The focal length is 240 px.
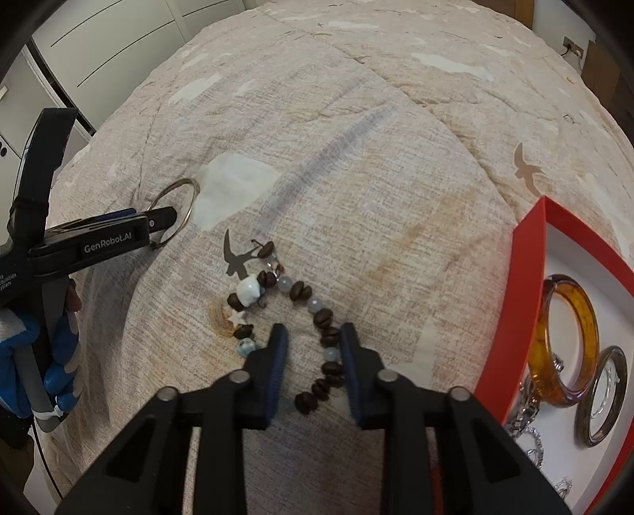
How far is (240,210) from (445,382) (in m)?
0.143

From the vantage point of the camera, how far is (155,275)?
0.138 meters

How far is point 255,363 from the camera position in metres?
0.085

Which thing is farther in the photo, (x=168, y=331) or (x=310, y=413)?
(x=168, y=331)

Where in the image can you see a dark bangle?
(602,396)

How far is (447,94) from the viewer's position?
165 mm

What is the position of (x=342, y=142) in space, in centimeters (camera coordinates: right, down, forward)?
(1.9, -8.4, 14.8)

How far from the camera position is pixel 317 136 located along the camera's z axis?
0.508 ft

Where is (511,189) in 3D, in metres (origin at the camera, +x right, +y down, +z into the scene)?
(0.131, -0.051, 0.116)

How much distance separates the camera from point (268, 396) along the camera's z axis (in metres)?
0.070

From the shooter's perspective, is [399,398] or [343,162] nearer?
[399,398]

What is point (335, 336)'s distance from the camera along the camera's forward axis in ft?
0.340

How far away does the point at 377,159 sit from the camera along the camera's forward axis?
0.139 m

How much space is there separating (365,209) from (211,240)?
0.297 feet

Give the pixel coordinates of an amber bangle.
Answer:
(566,344)

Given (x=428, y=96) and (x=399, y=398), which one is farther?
(x=428, y=96)

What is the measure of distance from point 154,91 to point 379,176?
0.539 metres

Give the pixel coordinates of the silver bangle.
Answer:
[178,206]

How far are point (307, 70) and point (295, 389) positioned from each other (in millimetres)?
299

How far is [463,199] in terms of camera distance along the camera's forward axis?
0.390ft

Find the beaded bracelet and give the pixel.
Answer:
(285, 300)

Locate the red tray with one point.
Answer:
[526,300]
